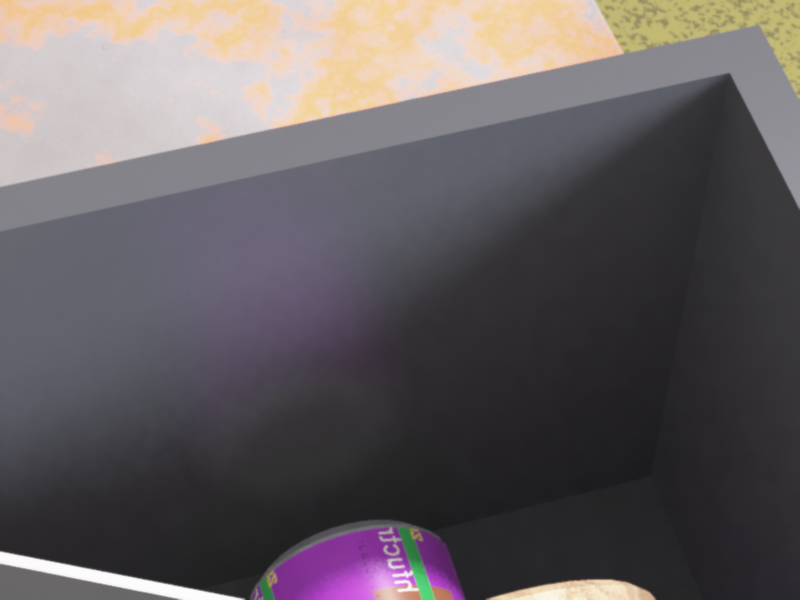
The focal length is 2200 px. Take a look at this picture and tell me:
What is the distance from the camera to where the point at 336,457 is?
0.56m

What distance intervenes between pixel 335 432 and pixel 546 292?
66 millimetres

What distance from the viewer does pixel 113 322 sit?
0.49 meters

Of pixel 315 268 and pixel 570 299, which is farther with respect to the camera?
pixel 570 299

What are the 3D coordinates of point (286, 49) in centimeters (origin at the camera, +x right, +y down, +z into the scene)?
(-3.7, -8.1, 71.4)

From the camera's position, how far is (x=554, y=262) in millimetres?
519

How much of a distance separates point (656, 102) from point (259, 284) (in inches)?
3.81

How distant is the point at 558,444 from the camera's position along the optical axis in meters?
0.59

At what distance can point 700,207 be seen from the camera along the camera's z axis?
51.9cm

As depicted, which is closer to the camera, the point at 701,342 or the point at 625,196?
the point at 625,196

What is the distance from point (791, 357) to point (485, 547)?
14.4 cm

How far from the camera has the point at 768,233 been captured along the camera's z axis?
0.48 m

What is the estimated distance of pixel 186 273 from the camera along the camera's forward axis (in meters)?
0.48

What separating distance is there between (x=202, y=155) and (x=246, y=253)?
0.03 m

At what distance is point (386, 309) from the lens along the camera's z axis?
0.52 meters

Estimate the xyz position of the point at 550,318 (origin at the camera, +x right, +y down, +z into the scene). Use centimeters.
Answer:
(3.7, 0.5, 53.8)

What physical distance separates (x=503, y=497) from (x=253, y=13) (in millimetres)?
206

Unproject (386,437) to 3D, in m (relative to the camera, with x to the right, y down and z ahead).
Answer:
(-0.003, 0.035, 0.559)

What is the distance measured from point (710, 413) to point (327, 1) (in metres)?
0.24

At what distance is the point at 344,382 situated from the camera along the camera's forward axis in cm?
53.4
